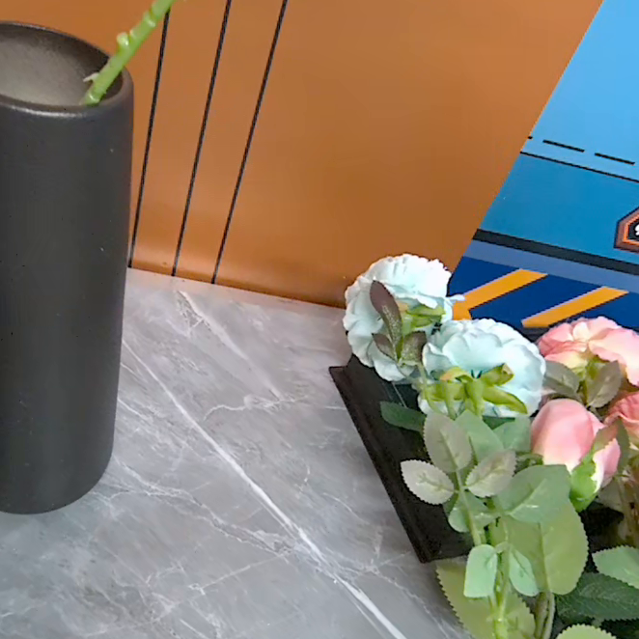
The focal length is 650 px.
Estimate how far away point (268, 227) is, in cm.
53.2
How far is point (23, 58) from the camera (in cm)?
24.0
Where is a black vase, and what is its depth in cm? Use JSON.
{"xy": [29, 155], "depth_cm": 22.5}
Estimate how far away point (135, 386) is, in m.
0.439
